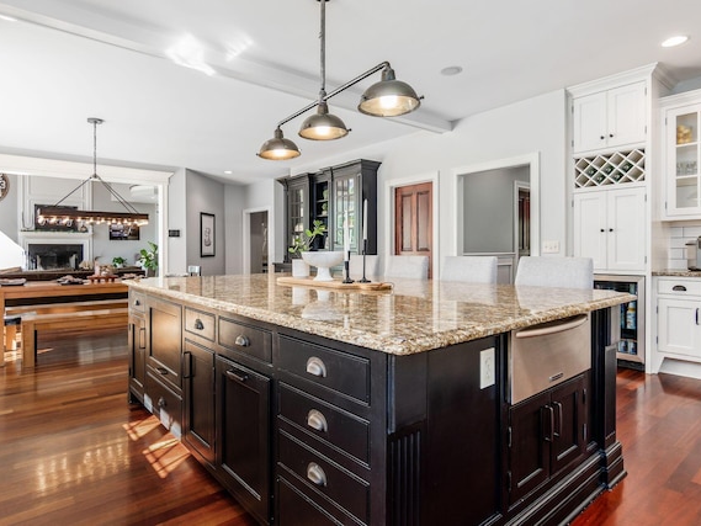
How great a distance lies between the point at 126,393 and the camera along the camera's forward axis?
10.4ft

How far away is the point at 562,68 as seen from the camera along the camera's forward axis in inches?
139

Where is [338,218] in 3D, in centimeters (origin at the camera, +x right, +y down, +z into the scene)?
(-17, -61, 589)

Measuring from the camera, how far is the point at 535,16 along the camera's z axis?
2.73m

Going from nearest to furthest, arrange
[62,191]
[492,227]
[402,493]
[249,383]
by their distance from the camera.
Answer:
[402,493] < [249,383] < [492,227] < [62,191]

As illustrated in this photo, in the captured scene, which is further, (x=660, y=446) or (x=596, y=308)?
(x=660, y=446)

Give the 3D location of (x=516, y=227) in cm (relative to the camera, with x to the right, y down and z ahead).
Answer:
(239, -51, 618)

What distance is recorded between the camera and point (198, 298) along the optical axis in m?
1.76

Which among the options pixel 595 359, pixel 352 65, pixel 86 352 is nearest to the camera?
pixel 595 359

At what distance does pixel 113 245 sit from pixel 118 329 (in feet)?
19.5

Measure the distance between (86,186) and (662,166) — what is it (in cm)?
1133

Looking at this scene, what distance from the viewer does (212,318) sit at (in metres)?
1.79

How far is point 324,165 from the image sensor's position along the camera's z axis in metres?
6.69

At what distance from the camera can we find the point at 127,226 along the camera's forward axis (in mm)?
10929

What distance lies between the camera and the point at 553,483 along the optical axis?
160 cm

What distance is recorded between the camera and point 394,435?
104 centimetres

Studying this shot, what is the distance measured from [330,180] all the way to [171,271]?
11.3 ft

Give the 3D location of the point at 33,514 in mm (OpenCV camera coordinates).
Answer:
(-1266, 1004, 1681)

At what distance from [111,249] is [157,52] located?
9.27 metres

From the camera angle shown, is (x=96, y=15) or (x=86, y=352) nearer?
(x=96, y=15)

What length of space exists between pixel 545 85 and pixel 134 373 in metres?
4.10

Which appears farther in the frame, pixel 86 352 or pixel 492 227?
pixel 492 227

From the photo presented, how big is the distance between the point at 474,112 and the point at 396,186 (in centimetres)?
139
